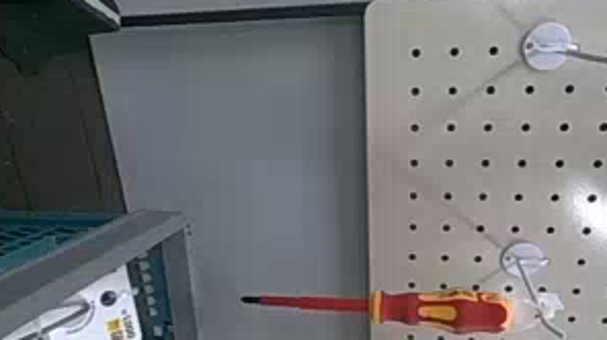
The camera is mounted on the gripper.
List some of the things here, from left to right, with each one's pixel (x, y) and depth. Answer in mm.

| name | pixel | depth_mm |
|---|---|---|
| orange-handled tool | [454, 312] | 314 |
| white pegboard hook | [521, 259] | 387 |

